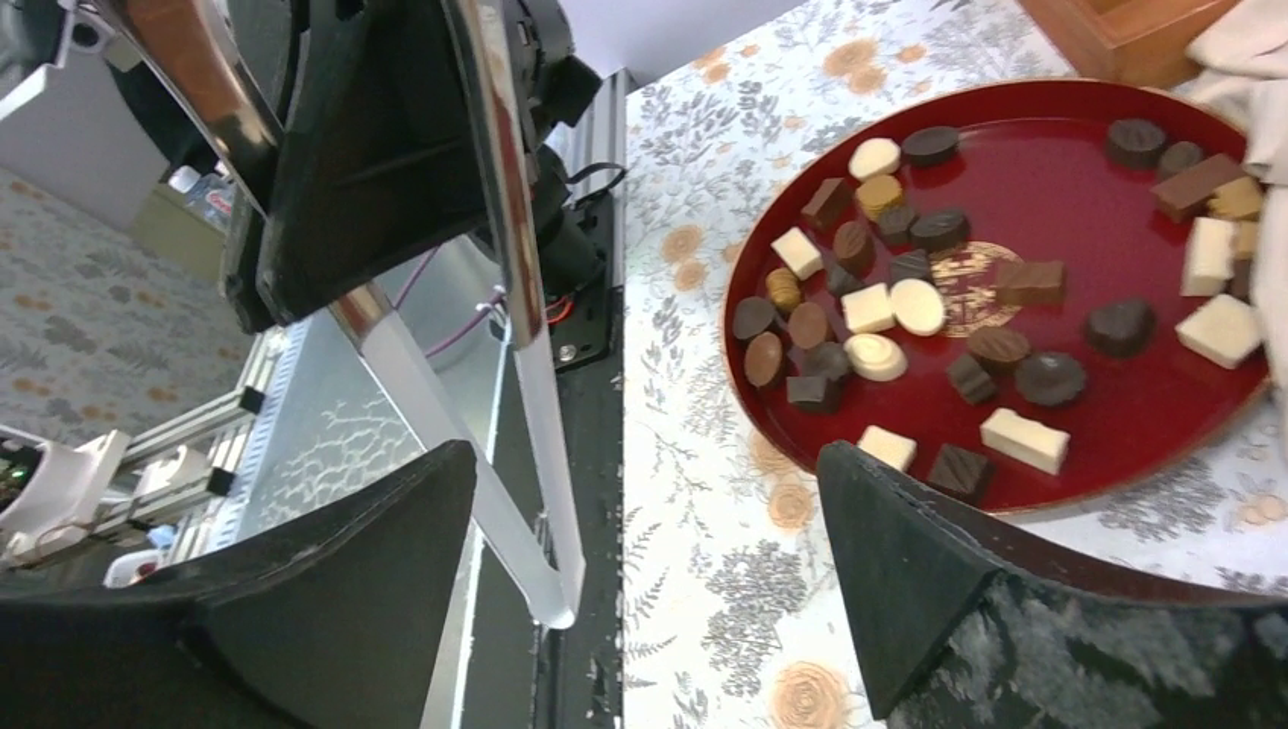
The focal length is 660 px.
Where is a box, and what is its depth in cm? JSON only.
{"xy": [1106, 41], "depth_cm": 38.2}
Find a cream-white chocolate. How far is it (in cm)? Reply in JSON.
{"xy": [1218, 330], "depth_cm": 30.3}
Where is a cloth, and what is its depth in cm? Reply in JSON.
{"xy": [1241, 46], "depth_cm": 35.7}
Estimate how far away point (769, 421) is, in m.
0.407
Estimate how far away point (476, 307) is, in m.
0.655
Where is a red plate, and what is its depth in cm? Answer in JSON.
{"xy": [1057, 205], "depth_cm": 39.3}
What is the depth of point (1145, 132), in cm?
37.3
